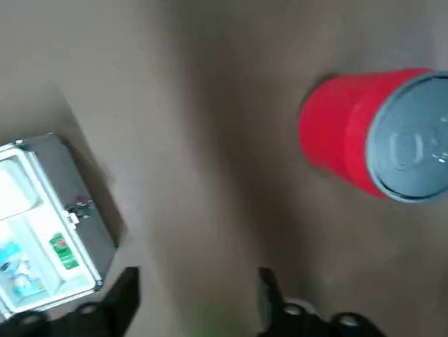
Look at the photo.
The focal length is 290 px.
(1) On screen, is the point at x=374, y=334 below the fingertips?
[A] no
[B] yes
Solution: B
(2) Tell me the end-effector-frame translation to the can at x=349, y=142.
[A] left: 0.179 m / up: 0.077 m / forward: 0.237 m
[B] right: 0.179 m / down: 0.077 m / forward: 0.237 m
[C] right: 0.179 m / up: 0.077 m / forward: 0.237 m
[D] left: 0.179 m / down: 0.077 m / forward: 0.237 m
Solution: C
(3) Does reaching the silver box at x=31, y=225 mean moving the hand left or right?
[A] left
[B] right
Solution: A
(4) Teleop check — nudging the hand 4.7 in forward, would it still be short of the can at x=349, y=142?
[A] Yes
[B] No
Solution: A
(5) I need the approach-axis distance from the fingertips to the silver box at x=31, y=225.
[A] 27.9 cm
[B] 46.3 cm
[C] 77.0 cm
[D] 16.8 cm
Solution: A
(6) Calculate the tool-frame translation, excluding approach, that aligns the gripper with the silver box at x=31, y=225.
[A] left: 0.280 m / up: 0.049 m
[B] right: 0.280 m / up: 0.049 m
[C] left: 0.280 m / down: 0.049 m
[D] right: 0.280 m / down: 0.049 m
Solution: C
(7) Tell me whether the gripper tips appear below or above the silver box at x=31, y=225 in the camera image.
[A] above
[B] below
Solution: B
